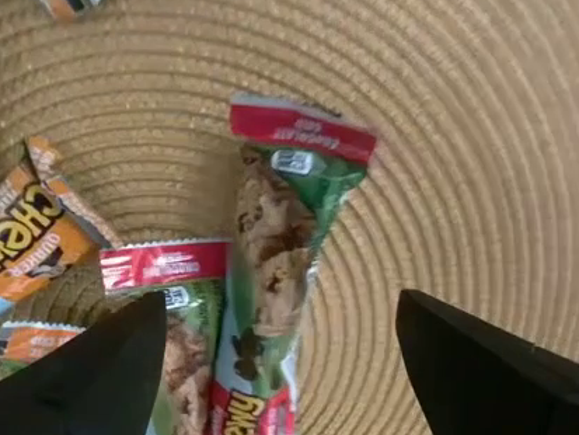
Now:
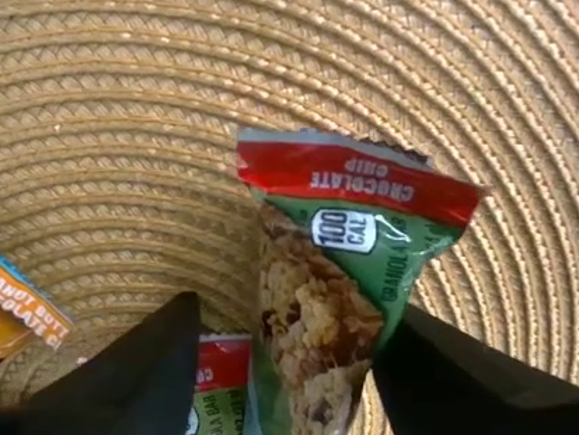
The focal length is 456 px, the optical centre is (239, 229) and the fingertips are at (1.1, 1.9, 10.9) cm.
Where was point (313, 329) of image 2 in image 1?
[271, 225]
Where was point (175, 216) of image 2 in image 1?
[200, 171]
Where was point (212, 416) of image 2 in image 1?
[199, 294]
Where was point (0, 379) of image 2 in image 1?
[57, 294]
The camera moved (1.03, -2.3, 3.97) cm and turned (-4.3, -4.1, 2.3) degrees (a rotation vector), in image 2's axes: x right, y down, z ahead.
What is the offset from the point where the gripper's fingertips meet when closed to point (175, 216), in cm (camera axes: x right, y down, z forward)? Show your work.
Same point in image 1: (200, 171)
Lens distortion: small
With the camera's turn undone = (200, 171) rotated by (4.3, 4.1, -2.3) degrees = (229, 137)
Shift in y = 137 - 216 = -79 px
Pixels from centre = 137 - 229 = -92 px
Depth = (focal length · move down - pixels from centre · move ahead) / shift = (456 · (-2.3) - (-92) · 3.97) / (-79) = (-1048.8 - (-365.24)) / (-79) = -683.56 / (-79) = 8.7 cm
Right of the camera = (x - centre x) · depth / focal length = (175 - 239) · 8.7 / 456 = -1.2 cm
Down from the camera = (y - centre y) · depth / focal length = (216 - 229) · 8.7 / 456 = -0.2 cm
Offset = (right, down, depth) - fingertips = (-1.2, -0.2, 8.7) - (1.1, 1.9, 10.9) = (-2.3, -2.1, -2.2) cm
Between the fingers? no
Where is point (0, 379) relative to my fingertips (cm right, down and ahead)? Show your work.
Same point in image 1: (57, 294)
Lens distortion: small
With the camera's turn undone = (57, 294) rotated by (4.3, 4.1, -2.3) degrees = (97, 265)
Shift in y = 265 - 379 = -114 px
Pixels from centre = 265 - 229 = 36 px
Depth = (focal length · move down - pixels from centre · move ahead) / shift = (456 · (-2.3) - 36 · 3.97) / (-114) = (-1048.8 - 142.92) / (-114) = -1191.72 / (-114) = 10.5 cm
Right of the camera = (x - centre x) · depth / focal length = (0 - 239) · 10.5 / 456 = -5.5 cm
Down from the camera = (y - centre y) · depth / focal length = (379 - 229) · 10.5 / 456 = 3.5 cm
Offset = (right, down, depth) - fingertips = (-5.5, 3.5, 10.5) - (1.1, 1.9, 10.9) = (-6.6, 1.6, -0.4) cm
Between the fingers? no
